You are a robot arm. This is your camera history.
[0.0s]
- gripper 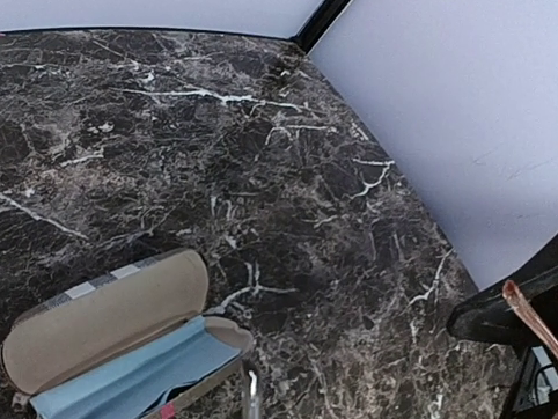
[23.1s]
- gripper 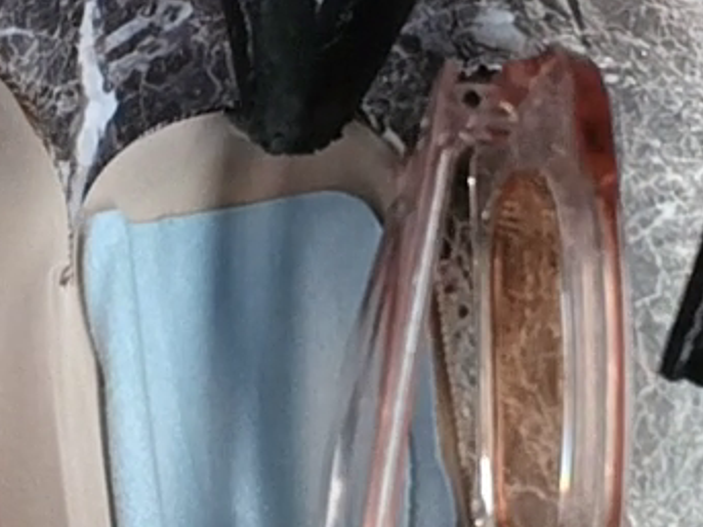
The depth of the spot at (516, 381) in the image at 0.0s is 51 cm.
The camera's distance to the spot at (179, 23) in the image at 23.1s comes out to 14 cm.
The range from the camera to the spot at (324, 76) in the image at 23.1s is 10 cm.
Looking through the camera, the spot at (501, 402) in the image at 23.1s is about 9 cm away.
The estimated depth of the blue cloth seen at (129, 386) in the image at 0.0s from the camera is 22 cm.
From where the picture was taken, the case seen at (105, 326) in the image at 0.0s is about 23 cm away.
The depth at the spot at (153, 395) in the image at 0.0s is 21 cm.
